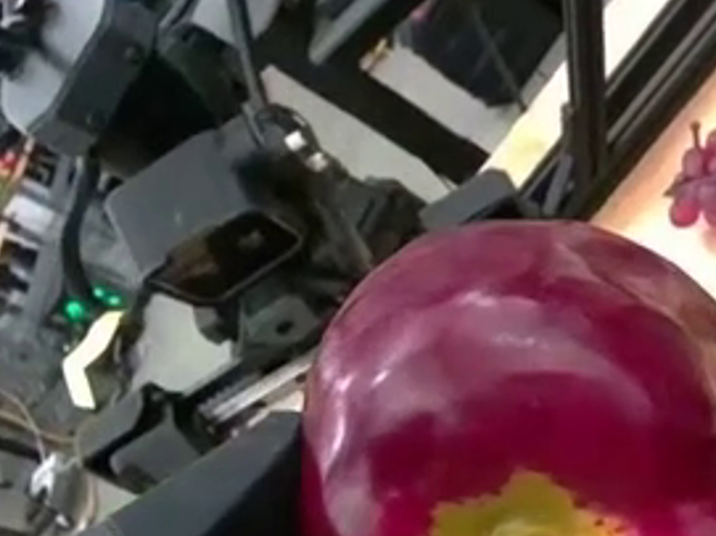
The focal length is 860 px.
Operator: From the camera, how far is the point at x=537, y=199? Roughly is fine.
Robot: 24 inches.
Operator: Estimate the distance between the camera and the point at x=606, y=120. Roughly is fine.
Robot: 23 inches.
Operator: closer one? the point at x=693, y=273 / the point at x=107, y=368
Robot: The point at x=107, y=368.
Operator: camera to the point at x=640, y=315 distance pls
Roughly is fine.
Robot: 3 inches.
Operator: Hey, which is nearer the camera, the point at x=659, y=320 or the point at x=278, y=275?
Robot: The point at x=659, y=320.
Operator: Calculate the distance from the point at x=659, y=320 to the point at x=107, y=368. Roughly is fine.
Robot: 11 inches.
